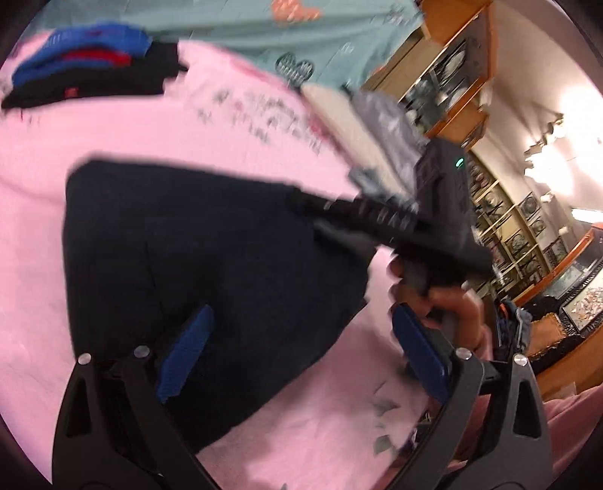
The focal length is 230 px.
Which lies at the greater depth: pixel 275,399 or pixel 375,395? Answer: The farther one is pixel 375,395.
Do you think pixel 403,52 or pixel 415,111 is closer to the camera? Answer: Pixel 403,52, it seems.
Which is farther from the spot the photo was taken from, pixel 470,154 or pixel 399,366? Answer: My answer is pixel 470,154.
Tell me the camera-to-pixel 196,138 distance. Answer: It's about 24.8 centimetres away.
